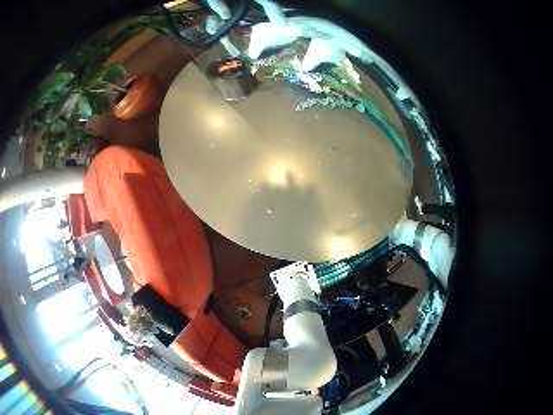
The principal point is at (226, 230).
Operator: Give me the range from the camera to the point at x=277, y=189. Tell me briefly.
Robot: Depth: 0.280m.
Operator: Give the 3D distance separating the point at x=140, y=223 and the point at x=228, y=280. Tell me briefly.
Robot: They're about 0.923m apart.
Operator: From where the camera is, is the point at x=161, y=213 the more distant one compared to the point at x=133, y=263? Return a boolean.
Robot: False
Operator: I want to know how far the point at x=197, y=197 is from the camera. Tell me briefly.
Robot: Looks like 0.351m.
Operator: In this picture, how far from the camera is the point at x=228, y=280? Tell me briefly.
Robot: Close to 1.201m.
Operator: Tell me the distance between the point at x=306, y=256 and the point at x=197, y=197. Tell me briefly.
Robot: Roughly 0.327m.
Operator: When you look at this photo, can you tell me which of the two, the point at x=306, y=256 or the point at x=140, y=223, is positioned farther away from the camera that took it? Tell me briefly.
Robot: The farther one is the point at x=140, y=223.
